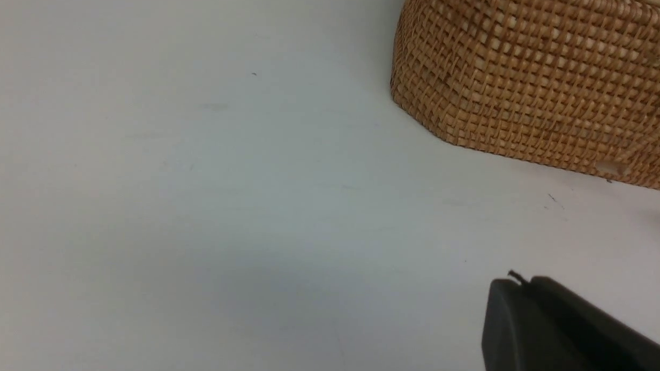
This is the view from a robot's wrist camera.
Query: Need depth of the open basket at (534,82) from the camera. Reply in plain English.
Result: 300 mm from the camera.
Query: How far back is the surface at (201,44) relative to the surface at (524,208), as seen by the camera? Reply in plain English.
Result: 54 mm, approximately.
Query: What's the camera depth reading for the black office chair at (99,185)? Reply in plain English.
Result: I can't see the black office chair here.
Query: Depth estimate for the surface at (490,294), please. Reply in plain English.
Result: That's 111 mm.
